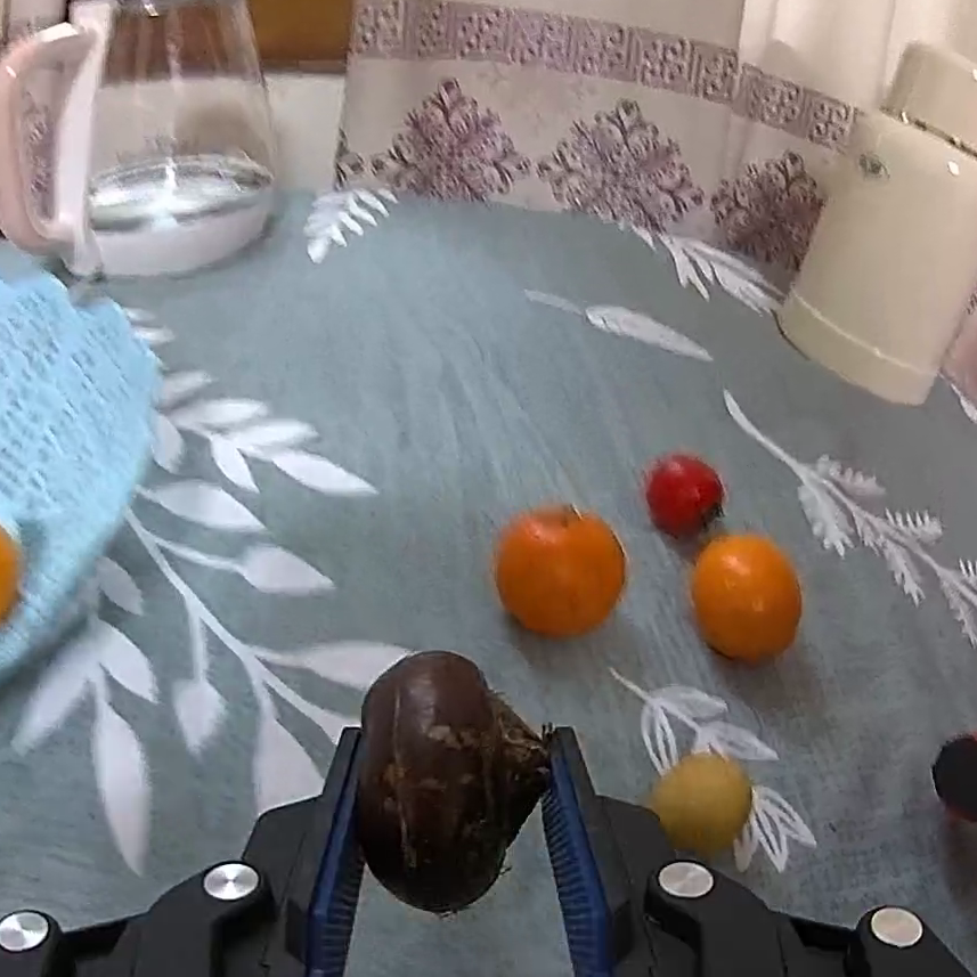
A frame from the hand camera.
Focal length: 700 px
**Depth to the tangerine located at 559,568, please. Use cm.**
19.4 cm

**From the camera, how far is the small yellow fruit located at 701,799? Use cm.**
15.4 cm

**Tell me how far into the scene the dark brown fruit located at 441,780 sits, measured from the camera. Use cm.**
9.7 cm

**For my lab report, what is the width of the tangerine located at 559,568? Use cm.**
3.9 cm

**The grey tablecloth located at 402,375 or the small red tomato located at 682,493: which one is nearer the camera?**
The small red tomato

